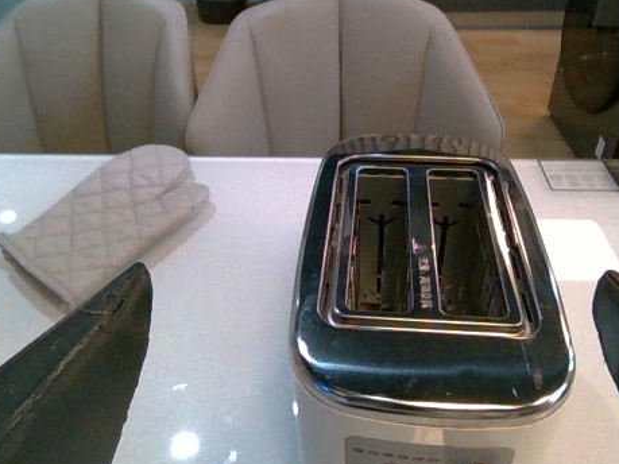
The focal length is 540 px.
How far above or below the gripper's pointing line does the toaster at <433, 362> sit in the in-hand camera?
down: 0.149 metres
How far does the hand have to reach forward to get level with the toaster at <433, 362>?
0.107 metres
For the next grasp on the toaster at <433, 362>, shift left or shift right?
right
